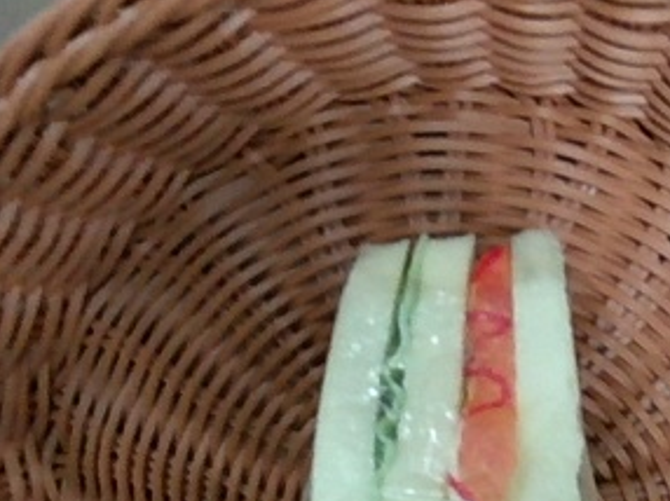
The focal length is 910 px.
quick check: the spot at 265,113 or the spot at 73,71 closer to cam? Answer: I'd say the spot at 73,71.
quick check: the spot at 359,204 or the spot at 282,1 closer to cam? Answer: I'd say the spot at 282,1.
Can you tell how far the spot at 547,291 is from the camera? A rough figure will do. Answer: The depth is 0.18 metres.
